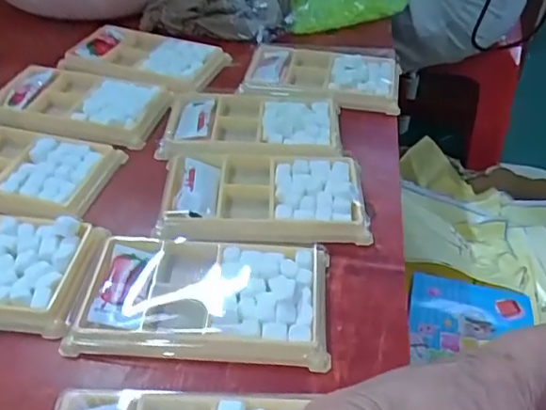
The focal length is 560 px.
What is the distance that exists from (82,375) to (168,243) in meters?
0.092

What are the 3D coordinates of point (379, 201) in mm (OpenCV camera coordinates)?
(73, -2, 383)

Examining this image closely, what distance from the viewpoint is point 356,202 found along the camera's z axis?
14.17 inches

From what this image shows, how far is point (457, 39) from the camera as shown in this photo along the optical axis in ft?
3.011

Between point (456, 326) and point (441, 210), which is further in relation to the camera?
point (441, 210)

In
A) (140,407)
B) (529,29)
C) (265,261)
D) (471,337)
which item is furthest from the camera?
(529,29)

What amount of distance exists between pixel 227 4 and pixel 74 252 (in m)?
0.325

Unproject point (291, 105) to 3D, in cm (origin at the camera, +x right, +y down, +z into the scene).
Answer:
(1.5, -7.9, 44.6)

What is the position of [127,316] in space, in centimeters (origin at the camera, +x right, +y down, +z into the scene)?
(-7.7, 5.9, 29.4)

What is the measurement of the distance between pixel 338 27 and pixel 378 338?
14.99 inches

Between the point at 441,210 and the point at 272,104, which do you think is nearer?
the point at 272,104

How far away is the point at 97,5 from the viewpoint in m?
0.509

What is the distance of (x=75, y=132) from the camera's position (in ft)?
1.374

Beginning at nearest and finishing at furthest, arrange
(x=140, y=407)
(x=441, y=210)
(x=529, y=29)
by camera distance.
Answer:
(x=140, y=407) < (x=441, y=210) < (x=529, y=29)

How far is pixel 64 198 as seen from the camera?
36.6cm

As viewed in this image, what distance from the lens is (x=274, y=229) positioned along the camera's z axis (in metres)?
0.351

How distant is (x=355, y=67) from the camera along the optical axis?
1.602ft

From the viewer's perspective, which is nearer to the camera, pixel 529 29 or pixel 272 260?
pixel 272 260

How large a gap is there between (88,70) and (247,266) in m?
0.267

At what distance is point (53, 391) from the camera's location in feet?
0.895

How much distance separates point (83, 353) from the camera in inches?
11.34

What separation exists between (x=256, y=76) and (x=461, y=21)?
21.52 inches
